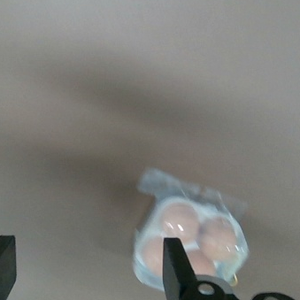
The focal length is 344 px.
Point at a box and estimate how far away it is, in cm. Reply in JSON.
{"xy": [189, 239], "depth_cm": 36.8}
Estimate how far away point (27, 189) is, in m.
0.399
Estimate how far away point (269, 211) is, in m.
0.412
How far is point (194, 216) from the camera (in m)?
0.367
